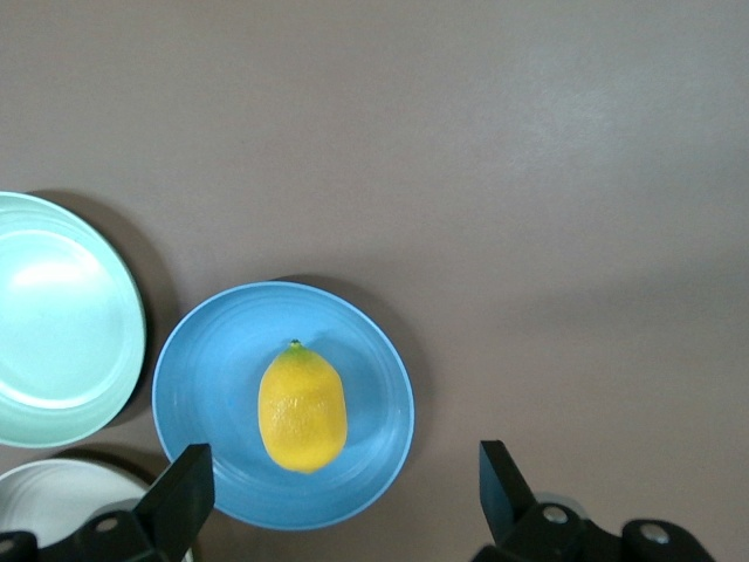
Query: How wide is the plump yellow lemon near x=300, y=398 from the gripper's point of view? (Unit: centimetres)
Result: ~5.7 cm
